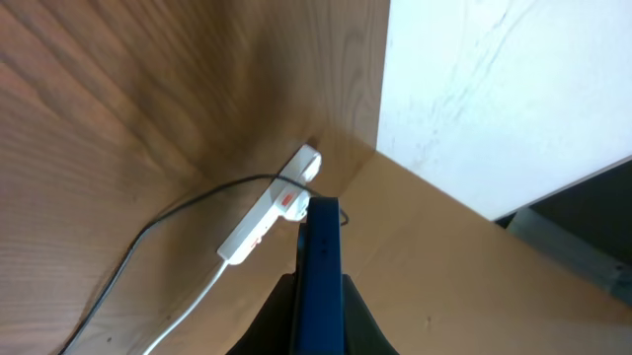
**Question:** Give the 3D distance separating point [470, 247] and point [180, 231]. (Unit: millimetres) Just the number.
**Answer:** 700

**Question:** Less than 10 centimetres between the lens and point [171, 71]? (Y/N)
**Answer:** N.

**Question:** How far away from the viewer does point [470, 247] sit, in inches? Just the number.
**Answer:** 31.3

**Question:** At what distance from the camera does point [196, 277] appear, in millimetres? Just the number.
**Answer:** 454

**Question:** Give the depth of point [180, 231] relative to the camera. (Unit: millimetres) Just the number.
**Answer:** 349

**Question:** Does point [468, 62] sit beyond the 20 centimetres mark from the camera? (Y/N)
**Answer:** Y.

